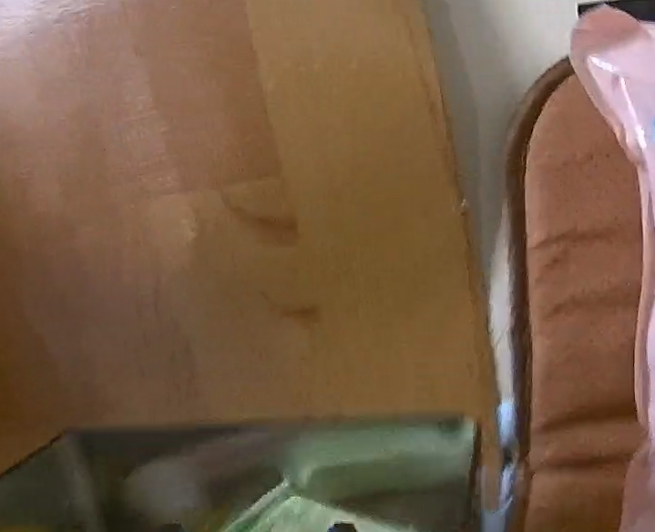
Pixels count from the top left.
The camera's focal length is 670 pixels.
Depth reading at the point at (616, 471)? Answer in a sentence.
The estimated depth of the point at (616, 471) from the camera is 12.8in.

Is the point at (128, 272) or the foil-lined snack box at (270, 461) the nearer one? Answer in a sentence.
Of the foil-lined snack box at (270, 461) and the point at (128, 272), the one nearer the lens is the foil-lined snack box at (270, 461).

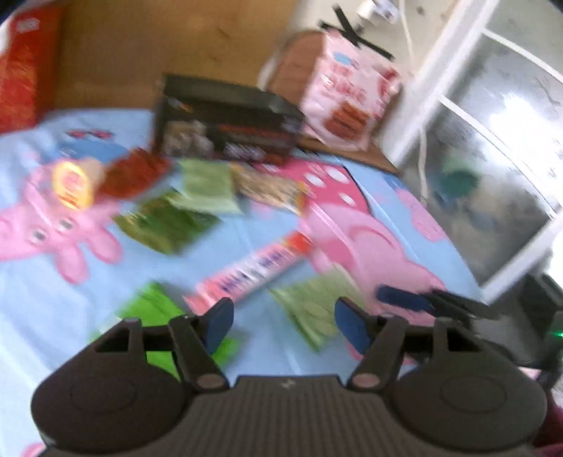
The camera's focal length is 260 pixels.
Depth reading at the black box at (229, 123)? Answer in a sentence.
The estimated depth of the black box at (229, 123) from the camera is 11.2in.

Is the light green packet at (312, 309) or the long pink-and-white stick pack at (246, 274) the nearer one? Answer in a sentence.
Of the long pink-and-white stick pack at (246, 274) and the light green packet at (312, 309), the one nearer the lens is the long pink-and-white stick pack.

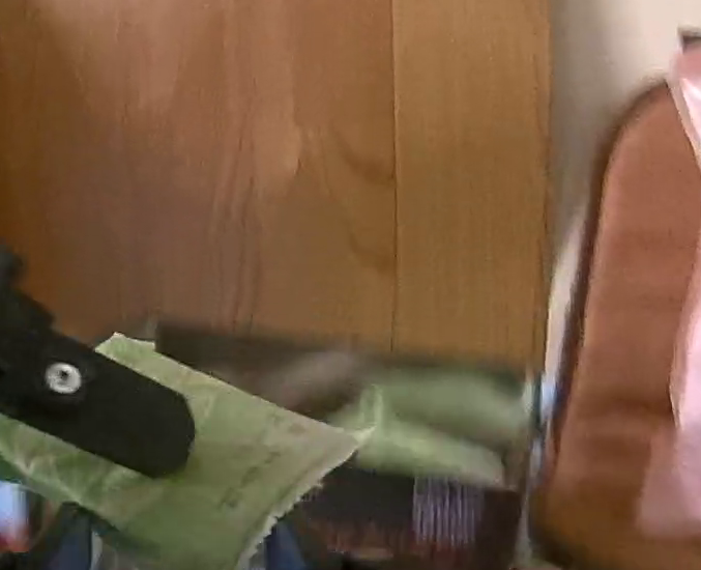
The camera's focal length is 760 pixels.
Depth reading at the point at (500, 194)? Answer in a sentence.
The estimated depth of the point at (500, 194) from the camera is 16.7in.

Is the point at (384, 368) or the wooden headboard at (196, 36) the nearer one? Answer in a sentence.
Of the wooden headboard at (196, 36) and the point at (384, 368), the one nearer the lens is the point at (384, 368).

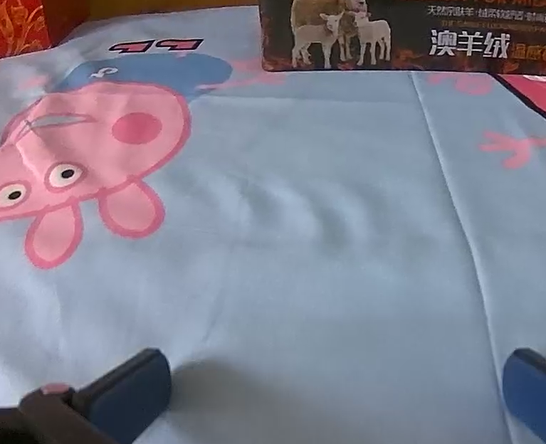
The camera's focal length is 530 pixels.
Depth reading at the blue cartoon-pig sheet at (331, 242)? Answer in a sentence.
The estimated depth of the blue cartoon-pig sheet at (331, 242) from the camera is 7.3in.

Is the black open-topped box at (420, 4) or the point at (426, 303) the nearer one? Answer in a sentence.
Of the point at (426, 303) and the black open-topped box at (420, 4), the one nearer the lens is the point at (426, 303).

